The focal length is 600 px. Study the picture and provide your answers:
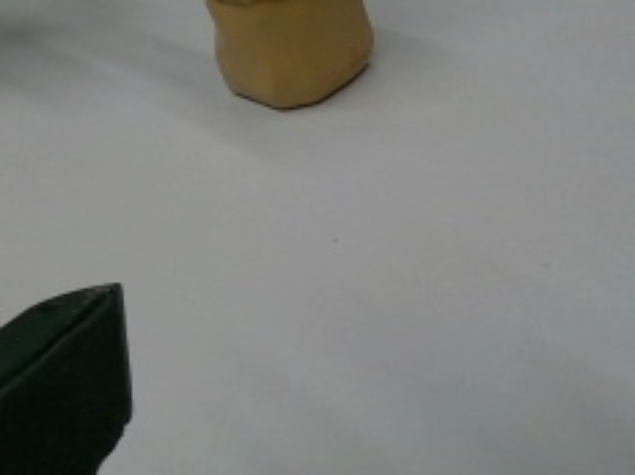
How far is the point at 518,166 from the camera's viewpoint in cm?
24.9

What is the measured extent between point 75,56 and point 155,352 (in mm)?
288

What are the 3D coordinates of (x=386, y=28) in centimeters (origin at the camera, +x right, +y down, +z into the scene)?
(4.3, -12.9, 37.1)

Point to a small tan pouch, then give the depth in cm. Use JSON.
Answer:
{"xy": [287, 12], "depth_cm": 28.5}

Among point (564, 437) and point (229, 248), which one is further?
point (229, 248)

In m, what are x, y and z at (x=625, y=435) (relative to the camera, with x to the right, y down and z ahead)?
(0.084, 0.054, 0.155)

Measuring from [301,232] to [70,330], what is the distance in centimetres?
16.8

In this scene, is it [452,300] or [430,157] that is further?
[430,157]

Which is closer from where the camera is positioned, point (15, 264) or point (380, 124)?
point (15, 264)

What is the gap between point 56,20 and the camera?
0.48 metres

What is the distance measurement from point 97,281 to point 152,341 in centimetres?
4.6

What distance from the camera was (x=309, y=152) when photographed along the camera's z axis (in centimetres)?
28.5

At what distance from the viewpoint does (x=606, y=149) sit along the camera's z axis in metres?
0.25

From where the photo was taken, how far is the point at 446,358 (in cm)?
18.5

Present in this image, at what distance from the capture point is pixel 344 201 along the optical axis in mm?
252

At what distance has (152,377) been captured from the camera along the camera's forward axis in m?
0.20

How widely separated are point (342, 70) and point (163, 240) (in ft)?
0.43

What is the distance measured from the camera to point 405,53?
1.123 feet
